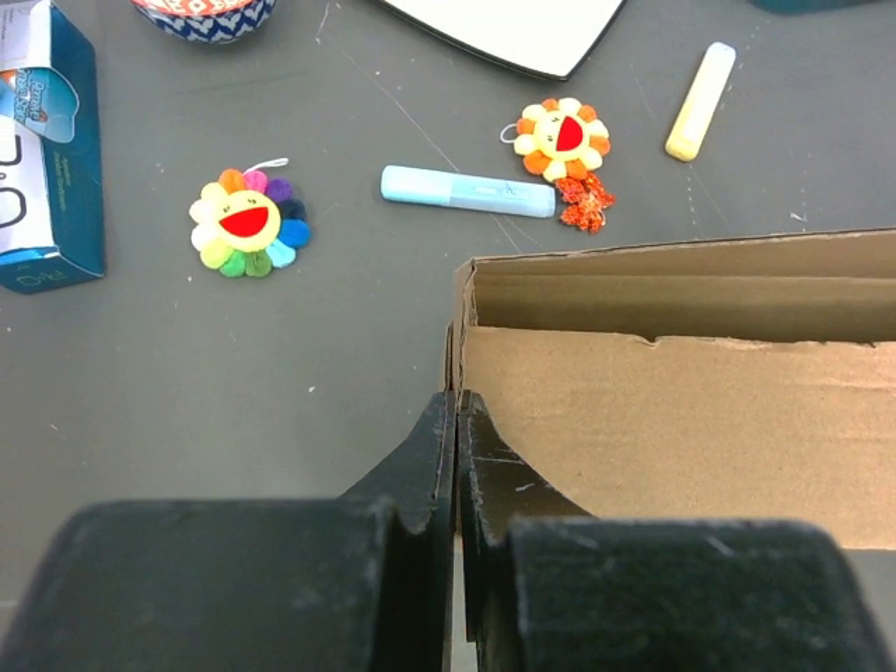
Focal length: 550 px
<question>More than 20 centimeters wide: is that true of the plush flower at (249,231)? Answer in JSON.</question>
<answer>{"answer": false}</answer>
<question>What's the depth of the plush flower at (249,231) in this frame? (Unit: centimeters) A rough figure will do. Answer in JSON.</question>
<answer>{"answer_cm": 34}</answer>
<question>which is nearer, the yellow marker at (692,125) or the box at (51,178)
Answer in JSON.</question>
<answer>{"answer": "box"}</answer>
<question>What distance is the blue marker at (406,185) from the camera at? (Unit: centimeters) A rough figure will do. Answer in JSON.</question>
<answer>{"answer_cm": 36}</answer>
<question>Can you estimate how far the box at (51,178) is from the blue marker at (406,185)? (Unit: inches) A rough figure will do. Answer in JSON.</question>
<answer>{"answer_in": 8}</answer>
